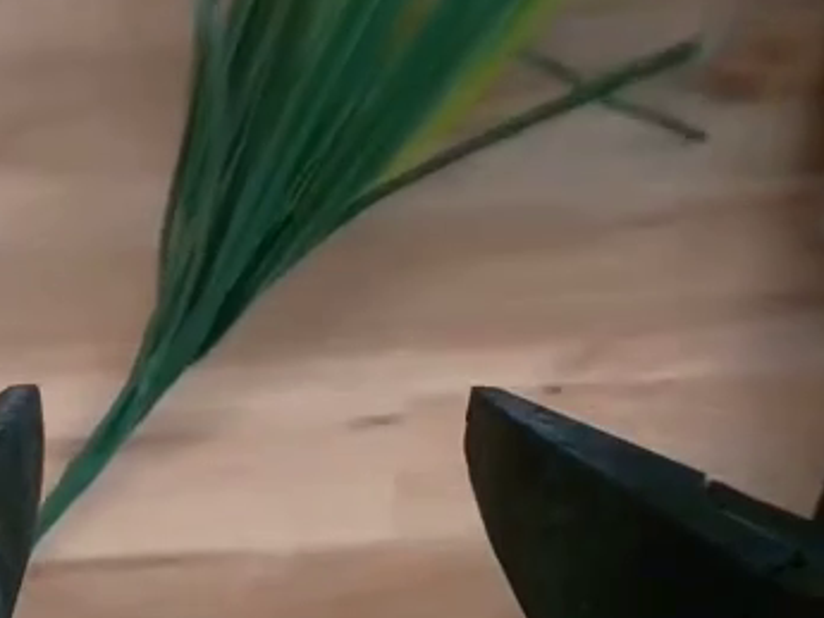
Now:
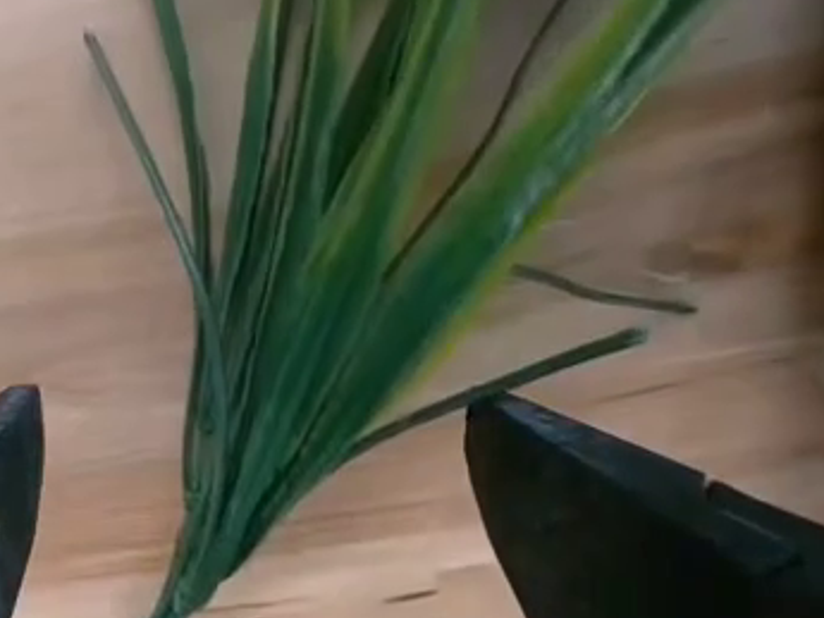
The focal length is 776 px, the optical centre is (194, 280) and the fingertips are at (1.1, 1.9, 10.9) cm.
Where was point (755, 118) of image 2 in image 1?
out of view
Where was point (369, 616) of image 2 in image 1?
[326, 440]
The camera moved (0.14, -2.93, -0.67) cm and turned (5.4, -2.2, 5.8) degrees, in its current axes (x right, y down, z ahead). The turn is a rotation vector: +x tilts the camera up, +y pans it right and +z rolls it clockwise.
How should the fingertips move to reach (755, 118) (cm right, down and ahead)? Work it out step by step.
Same point in image 1: out of view, so can't triangulate
Depth ≈ 13.7 cm
Right of the camera ≈ 10.1 cm
Down from the camera ≈ -2.9 cm
From the fingertips = (right, down, depth) − fingertips = (10.1, -2.9, 13.7) − (1.1, 1.9, 10.9) = (9.0, -4.8, 2.8) cm
Between the fingers? no
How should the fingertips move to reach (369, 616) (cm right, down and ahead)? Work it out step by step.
Same point in image 1: (326, 440)
Lens distortion: small
Without the rotation = (326, 440) rotated by (-5.4, 2.2, -5.8) degrees = (380, 503)
Shift in y = 503 − 616 = -113 px
Pixels from centre = 503 − 280 = 223 px
Depth = (focal length × move down − pixels from centre × move ahead) / shift = (776 × (-2.93) − 223 × (-0.67)) / (-113) = (-2273.68 − (-149.41)) / (-113) = -2124.27 / (-113) = 18.8 cm
Right of the camera = (x − centre x) × depth / focal length = (369 − 194) × 18.8 / 776 = 4.2 cm
Down from the camera = (y − centre y) × depth / focal length = (616 − 280) × 18.8 / 776 = 8.1 cm
From the fingertips = (right, down, depth) − fingertips = (4.2, 8.1, 18.8) − (1.1, 1.9, 10.9) = (3.1, 6.2, 7.9) cm
Between the fingers? no
